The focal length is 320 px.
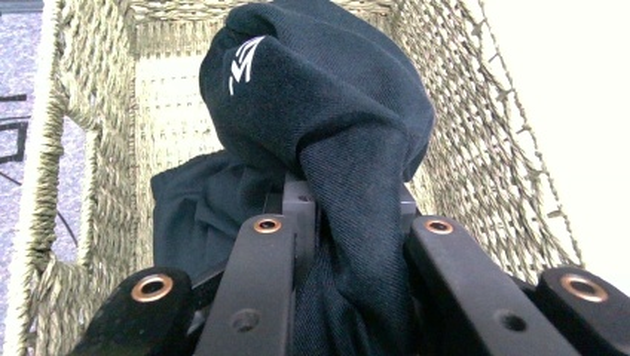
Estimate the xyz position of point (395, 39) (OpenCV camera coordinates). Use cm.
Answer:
(8.3, -13.9, 32.1)

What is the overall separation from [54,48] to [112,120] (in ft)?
0.229

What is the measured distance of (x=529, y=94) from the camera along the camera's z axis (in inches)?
12.85

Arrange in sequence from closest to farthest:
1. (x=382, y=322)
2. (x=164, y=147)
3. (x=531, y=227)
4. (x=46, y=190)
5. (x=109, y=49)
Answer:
1. (x=382, y=322)
2. (x=46, y=190)
3. (x=531, y=227)
4. (x=109, y=49)
5. (x=164, y=147)

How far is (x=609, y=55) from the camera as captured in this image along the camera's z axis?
355 millimetres

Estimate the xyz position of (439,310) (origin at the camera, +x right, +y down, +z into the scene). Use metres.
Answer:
(0.026, 0.028, 0.066)

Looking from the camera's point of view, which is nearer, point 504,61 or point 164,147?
point 504,61

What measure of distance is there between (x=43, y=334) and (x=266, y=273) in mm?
139

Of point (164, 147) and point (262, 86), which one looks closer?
point (262, 86)

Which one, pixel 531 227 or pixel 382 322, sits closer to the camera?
pixel 382 322

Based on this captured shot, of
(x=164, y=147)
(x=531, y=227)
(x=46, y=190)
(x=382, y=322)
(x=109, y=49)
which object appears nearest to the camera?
(x=382, y=322)

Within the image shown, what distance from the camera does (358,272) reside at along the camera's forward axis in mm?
78

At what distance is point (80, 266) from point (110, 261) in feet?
0.122

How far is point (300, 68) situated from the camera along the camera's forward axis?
86 millimetres

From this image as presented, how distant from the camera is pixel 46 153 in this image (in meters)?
0.147

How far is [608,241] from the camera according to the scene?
0.281 m

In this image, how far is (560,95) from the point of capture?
0.329 meters

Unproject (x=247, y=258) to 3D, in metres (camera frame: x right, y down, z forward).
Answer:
(-0.014, 0.017, 0.067)

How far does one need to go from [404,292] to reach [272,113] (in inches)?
2.32

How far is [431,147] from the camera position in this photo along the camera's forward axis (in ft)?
0.915

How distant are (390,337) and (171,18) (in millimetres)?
328

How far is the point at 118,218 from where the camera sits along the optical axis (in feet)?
0.723

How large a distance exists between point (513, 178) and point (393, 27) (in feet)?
0.666
